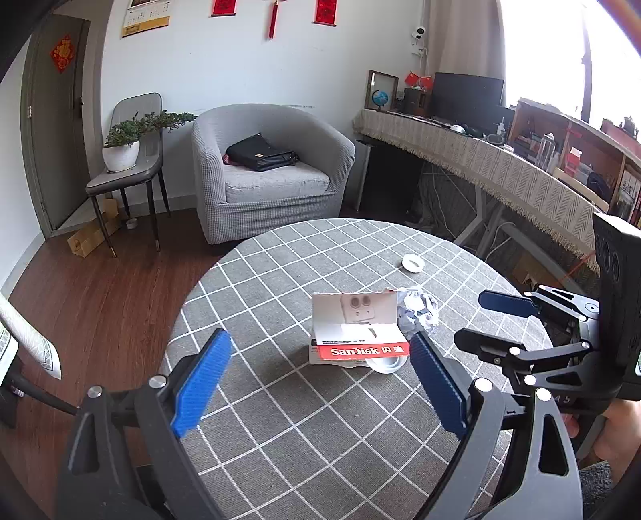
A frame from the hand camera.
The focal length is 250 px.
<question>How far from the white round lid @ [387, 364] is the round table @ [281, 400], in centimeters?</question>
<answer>9.8 cm.</answer>
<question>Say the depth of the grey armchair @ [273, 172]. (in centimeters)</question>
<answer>104.6 cm.</answer>
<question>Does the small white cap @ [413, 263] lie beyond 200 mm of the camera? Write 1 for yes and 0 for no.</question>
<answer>1</answer>
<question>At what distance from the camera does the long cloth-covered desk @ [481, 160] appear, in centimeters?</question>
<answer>74.0 cm.</answer>
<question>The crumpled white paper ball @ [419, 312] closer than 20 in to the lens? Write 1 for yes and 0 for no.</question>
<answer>1</answer>
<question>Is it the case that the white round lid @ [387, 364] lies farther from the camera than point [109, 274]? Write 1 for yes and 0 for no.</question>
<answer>0</answer>
